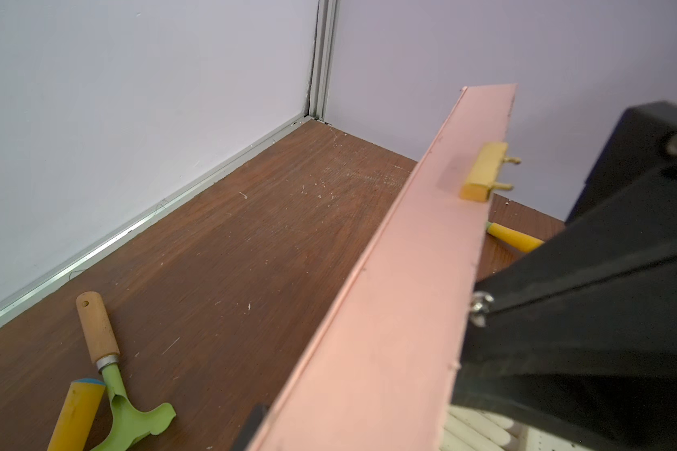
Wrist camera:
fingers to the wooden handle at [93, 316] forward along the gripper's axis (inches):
6.6
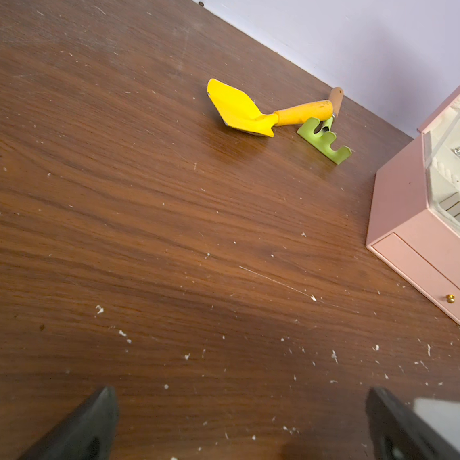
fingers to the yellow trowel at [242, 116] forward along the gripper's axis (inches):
10.9
